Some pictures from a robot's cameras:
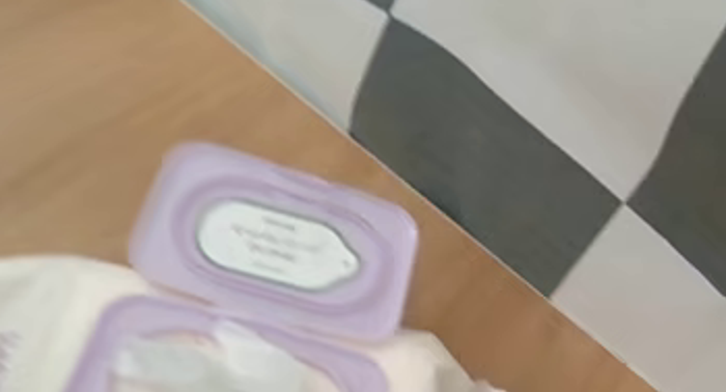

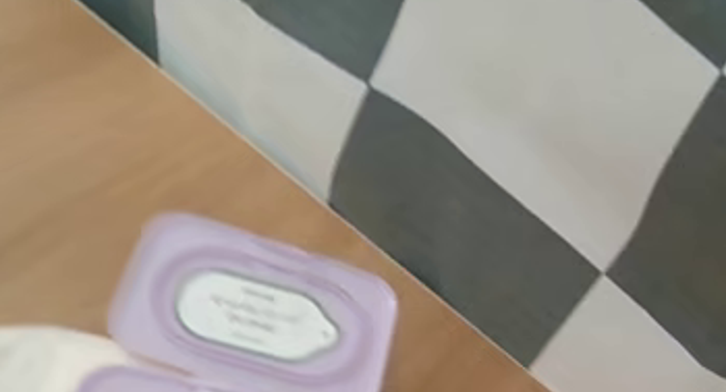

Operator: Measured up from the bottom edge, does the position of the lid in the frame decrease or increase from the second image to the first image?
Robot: increase
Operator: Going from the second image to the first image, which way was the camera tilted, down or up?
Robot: down
